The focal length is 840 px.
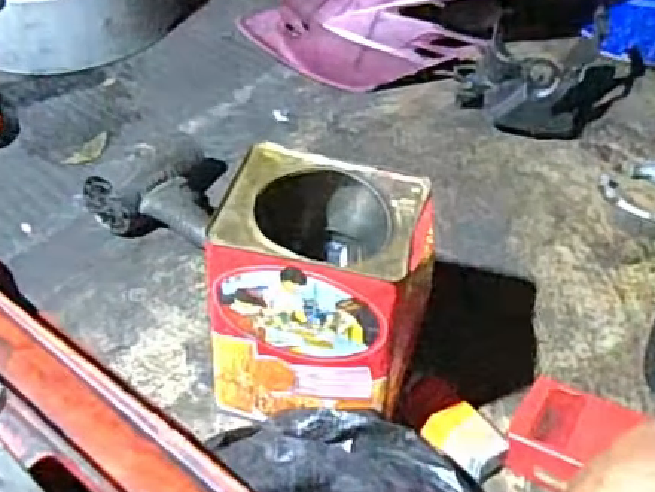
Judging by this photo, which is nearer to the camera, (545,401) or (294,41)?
(545,401)

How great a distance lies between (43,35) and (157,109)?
0.218m

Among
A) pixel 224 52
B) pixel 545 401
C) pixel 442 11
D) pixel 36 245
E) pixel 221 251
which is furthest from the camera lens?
pixel 224 52

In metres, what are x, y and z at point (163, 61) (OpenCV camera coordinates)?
(-0.262, -0.293, 1.312)

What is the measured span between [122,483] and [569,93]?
0.912 m

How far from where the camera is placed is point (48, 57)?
126.6 cm

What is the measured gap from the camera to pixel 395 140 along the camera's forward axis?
3.747ft

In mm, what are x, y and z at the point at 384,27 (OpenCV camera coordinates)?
(84, -320, 1218)

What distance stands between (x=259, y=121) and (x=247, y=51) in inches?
6.34

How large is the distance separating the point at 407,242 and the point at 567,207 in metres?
0.396

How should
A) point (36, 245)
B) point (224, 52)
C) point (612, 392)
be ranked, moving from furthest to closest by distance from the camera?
point (224, 52)
point (36, 245)
point (612, 392)

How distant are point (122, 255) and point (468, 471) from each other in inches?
18.69

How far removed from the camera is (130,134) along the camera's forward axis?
1.197 m

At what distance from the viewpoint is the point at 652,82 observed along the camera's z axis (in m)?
1.227

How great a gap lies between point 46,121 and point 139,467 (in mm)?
956

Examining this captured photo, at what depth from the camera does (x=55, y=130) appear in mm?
1202

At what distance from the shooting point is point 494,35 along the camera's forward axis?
1121 mm

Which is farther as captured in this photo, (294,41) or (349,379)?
(294,41)

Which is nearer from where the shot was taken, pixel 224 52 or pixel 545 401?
pixel 545 401

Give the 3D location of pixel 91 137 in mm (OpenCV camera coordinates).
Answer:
(-341, -156, 1194)

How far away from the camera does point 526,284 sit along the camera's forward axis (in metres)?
0.987

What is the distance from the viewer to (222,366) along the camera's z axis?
79.1 centimetres

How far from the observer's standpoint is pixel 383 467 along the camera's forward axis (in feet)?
2.302
